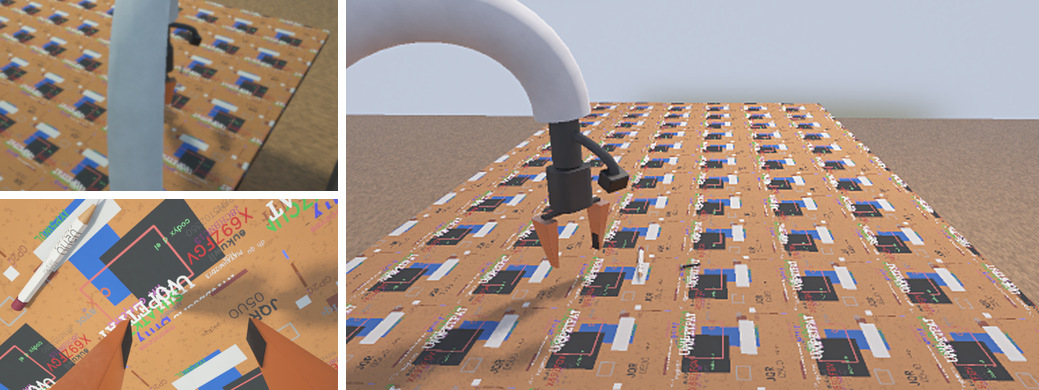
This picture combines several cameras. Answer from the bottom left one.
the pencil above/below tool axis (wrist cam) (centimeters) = up by 4
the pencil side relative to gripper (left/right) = left
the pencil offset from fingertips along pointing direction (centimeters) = 3
